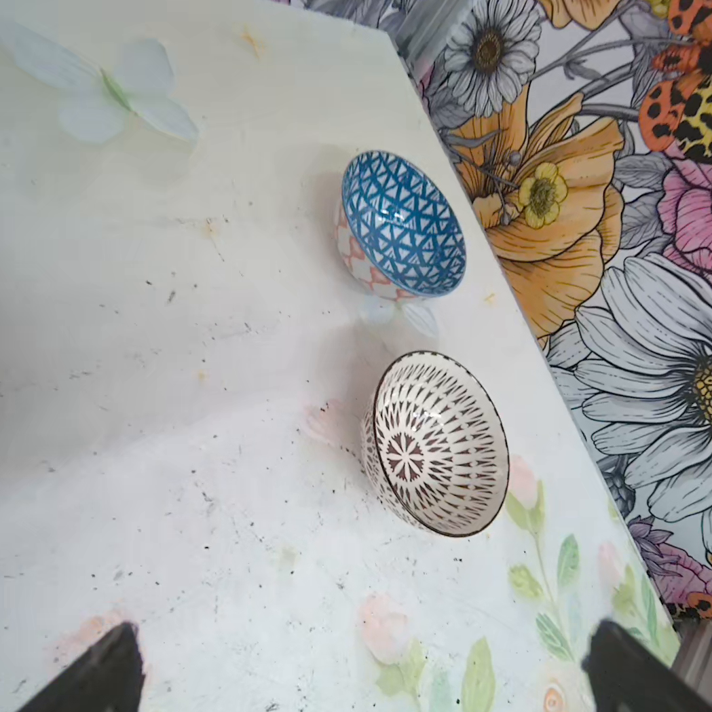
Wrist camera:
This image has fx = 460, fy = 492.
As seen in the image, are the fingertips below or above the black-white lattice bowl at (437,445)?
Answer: In the image, the fingertips are below the black-white lattice bowl at (437,445).
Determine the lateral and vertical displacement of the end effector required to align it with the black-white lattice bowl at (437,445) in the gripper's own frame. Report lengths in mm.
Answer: You'd move 51 millimeters right and 101 millimeters down.
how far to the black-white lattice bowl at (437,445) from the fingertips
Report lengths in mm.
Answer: Distance is 257 millimeters.
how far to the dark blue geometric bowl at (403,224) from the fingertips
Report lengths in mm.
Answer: Distance is 360 millimeters.
